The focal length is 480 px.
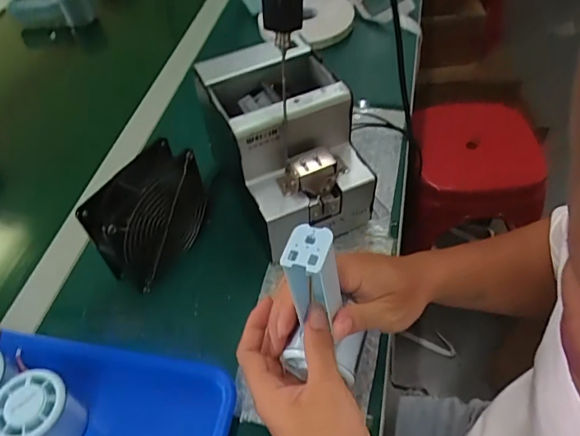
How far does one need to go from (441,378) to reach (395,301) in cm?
92.4

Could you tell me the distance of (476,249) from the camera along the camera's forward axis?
44.0 centimetres

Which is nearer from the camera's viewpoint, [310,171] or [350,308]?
[350,308]

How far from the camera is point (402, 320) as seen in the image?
1.185 ft

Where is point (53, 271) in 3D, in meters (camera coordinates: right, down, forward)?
(-0.271, 0.062, 0.546)

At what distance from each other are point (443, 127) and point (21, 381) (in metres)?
0.902

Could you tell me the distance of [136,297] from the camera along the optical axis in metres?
0.504

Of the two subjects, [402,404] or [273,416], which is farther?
[402,404]

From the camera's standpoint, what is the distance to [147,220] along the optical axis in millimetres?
464

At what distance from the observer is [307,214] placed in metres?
0.475

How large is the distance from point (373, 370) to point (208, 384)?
14.9cm

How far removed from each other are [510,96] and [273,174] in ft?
3.753

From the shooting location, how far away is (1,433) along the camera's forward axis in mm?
363

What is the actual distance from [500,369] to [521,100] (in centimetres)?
76.8

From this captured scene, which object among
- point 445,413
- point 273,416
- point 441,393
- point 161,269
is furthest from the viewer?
point 441,393

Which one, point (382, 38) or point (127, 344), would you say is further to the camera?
point (382, 38)

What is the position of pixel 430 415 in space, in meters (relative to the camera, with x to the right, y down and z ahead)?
(0.166, 0.233, 0.564)

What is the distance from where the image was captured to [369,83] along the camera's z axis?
0.920 m

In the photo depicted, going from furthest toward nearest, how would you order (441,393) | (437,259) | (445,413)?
(441,393), (445,413), (437,259)

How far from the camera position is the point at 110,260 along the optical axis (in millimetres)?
480

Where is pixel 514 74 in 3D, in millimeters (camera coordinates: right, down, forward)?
(649, -414, 1377)

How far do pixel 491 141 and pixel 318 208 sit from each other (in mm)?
754

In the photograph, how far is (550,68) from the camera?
140.8 cm
